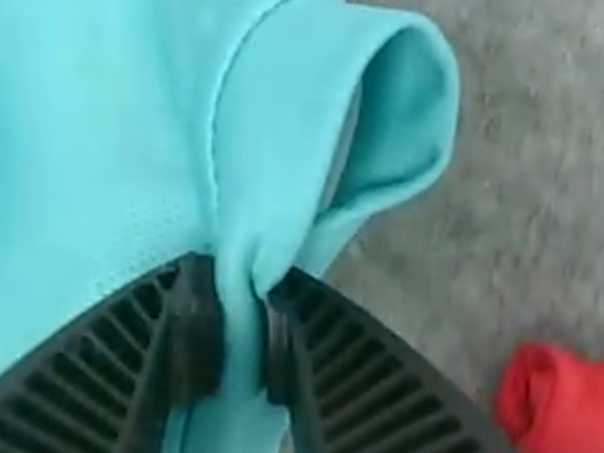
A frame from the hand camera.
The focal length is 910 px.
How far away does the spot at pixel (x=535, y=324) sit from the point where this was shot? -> about 28.9cm
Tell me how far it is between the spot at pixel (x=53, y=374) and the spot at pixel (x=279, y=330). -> about 3.2cm
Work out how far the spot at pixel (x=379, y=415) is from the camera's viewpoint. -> about 10.3cm
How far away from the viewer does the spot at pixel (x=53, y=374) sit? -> about 10.3cm
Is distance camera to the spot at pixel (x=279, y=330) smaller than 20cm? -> yes
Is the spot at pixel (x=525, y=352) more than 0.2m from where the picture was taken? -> yes
